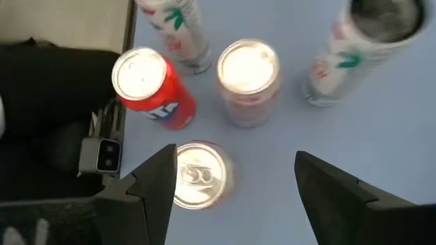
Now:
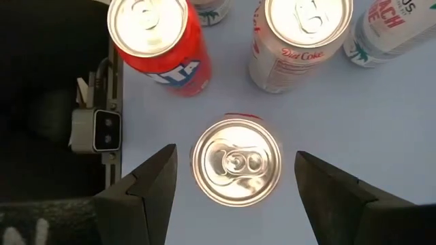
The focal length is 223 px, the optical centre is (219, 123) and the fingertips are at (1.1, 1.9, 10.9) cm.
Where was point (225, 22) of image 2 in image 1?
[209, 70]
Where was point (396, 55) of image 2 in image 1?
[338, 97]
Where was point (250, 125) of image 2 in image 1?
[205, 148]
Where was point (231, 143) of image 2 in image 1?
[190, 161]
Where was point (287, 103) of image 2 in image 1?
[256, 135]
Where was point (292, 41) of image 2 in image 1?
[236, 89]
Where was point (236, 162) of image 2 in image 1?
[193, 175]
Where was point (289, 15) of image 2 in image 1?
[234, 72]
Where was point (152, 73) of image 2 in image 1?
[141, 111]
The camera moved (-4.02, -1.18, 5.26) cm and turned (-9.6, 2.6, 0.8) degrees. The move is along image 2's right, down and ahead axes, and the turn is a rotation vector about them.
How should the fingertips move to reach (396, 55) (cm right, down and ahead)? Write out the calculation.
Same point in image 1: (338, 97)
Lens distortion: small
Corrected for the turn = (338, 97) rotated by (9.6, -2.6, -0.8) degrees = (328, 57)
Parallax in x = 328 - 396 = -68 px
Pixels from centre = 328 - 219 = 109 px
Depth = (focal length × move right - pixels from centre × move ahead) / parallax = (223 × (-4.02) - 109 × 5.26) / (-68) = (-896.46 - 573.34) / (-68) = -1469.8 / (-68) = 21.6 cm
Right of the camera ≈ 17.4 cm
Down from the camera ≈ -6.7 cm
Offset = (right, down, depth) - fingertips = (17.4, -6.7, 21.6) - (1.1, 1.9, 10.9) = (16.3, -8.6, 10.7) cm
Is that point where the fingertips would close? no
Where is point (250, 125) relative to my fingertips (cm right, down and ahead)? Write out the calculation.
Same point in image 1: (205, 148)
Lens distortion: small
Corrected for the turn = (205, 148) rotated by (9.6, -2.6, -0.8) degrees = (195, 111)
Parallax in x = 195 - 250 = -55 px
Pixels from centre = 195 - 219 = -24 px
Depth = (focal length × move right - pixels from centre × move ahead) / parallax = (223 × (-4.02) - (-24) × 5.26) / (-55) = (-896.46 - (-126.24)) / (-55) = -770.22 / (-55) = 14.0 cm
Right of the camera = (x - centre x) × depth / focal length = (250 - 219) × 14.0 / 223 = 1.9 cm
Down from the camera = (y - centre y) × depth / focal length = (125 - 123) × 14.0 / 223 = 0.1 cm
Offset = (right, down, depth) - fingertips = (1.9, 0.1, 14.0) - (1.1, 1.9, 10.9) = (0.8, -1.8, 3.1) cm
Is that point where the fingertips would close? no
